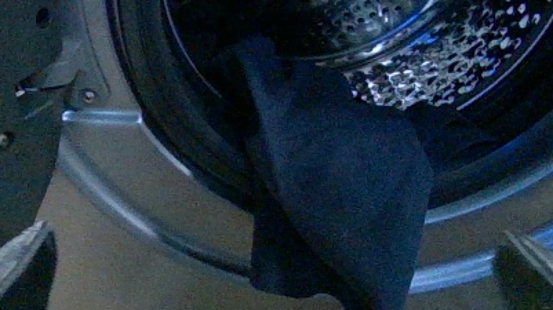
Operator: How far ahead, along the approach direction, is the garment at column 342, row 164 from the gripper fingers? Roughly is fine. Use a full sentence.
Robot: For the fingertips to be even with the garment at column 342, row 164, the arm must advance 30 cm.
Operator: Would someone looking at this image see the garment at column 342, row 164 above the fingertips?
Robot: Yes.
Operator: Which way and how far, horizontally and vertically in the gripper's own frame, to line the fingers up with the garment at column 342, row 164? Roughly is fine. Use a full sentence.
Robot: The in-plane displacement from the gripper axis to the garment at column 342, row 164 amounts to 9 cm right and 17 cm down.
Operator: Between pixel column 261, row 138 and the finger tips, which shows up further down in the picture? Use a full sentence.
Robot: In the picture, the finger tips appear further down.
